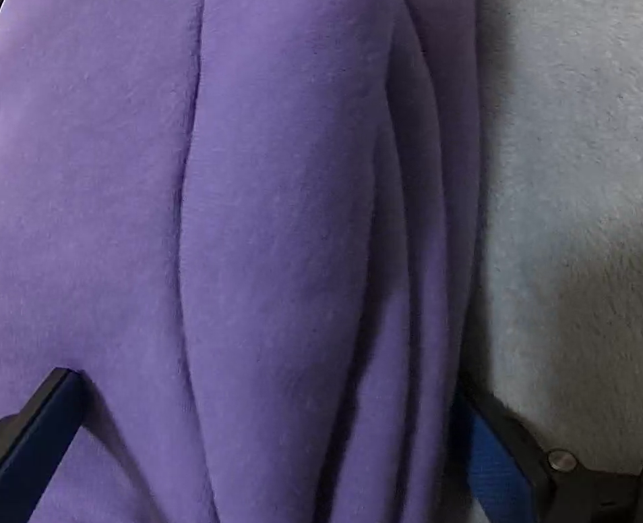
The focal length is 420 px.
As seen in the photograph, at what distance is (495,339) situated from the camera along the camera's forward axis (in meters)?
0.09

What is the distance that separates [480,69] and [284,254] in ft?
0.27

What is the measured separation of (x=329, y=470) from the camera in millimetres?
74

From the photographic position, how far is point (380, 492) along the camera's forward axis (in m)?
0.07

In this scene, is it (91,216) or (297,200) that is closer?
(297,200)

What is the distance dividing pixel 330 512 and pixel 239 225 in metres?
0.06

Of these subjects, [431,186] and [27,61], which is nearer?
[431,186]

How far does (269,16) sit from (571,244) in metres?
0.08

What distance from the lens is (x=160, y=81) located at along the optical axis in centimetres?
8.4

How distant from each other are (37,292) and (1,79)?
0.297 feet

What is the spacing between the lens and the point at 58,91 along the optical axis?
0.10 meters

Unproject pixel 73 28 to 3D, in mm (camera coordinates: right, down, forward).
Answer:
(-75, -74, 97)

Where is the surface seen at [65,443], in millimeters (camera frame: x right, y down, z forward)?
(-64, 48, 84)

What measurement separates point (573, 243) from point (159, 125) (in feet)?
0.32

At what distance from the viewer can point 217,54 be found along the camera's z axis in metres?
0.08

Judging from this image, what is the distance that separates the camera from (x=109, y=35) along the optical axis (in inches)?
3.61

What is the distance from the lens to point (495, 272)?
0.09 m

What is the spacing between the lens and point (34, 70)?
4.06 inches

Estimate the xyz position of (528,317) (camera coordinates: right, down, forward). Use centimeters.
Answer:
(4.7, 1.3, 8.4)

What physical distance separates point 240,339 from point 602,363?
76mm
